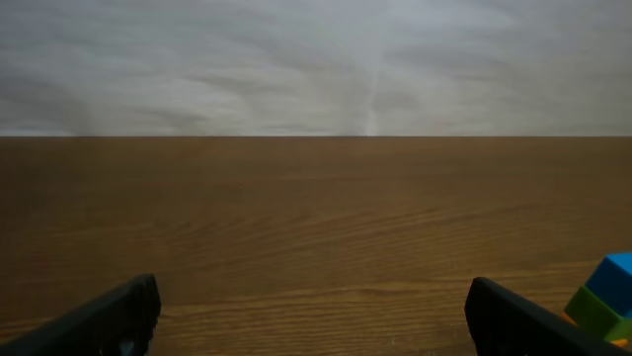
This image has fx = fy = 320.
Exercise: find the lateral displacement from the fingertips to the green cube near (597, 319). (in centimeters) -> 19.2 centimeters to the right.
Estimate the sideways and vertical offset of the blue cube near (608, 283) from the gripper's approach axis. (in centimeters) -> 19.8 centimeters to the right and 8.6 centimeters down.
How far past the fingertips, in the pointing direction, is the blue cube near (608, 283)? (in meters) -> Around 0.104 meters.
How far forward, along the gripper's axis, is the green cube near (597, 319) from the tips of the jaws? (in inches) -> Around 3.7 inches.
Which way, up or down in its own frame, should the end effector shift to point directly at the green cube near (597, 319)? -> Down.
